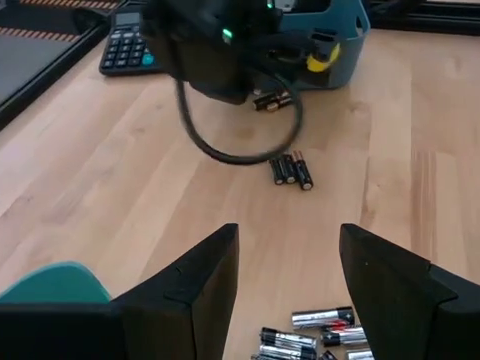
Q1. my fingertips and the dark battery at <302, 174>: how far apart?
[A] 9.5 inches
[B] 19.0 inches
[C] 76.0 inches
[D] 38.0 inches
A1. A

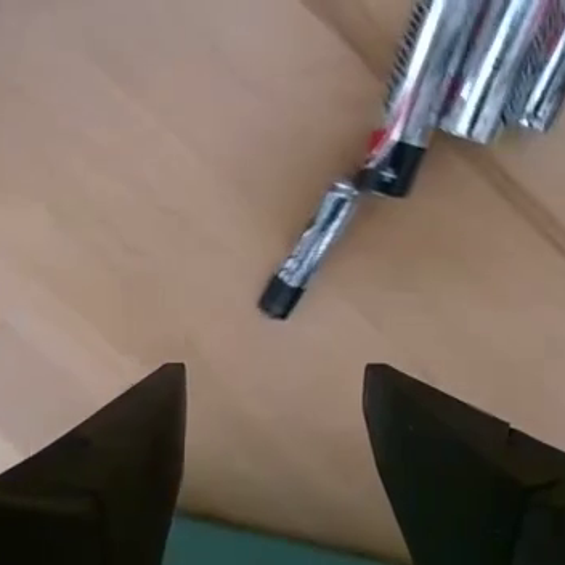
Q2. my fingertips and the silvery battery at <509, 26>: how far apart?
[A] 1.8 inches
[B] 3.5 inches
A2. B

